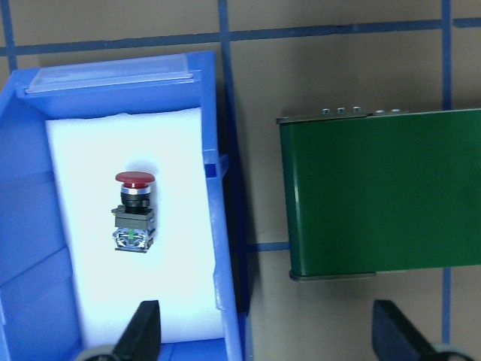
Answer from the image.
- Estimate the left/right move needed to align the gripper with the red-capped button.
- That's 0.122 m left.
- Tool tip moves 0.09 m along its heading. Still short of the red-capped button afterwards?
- Yes.
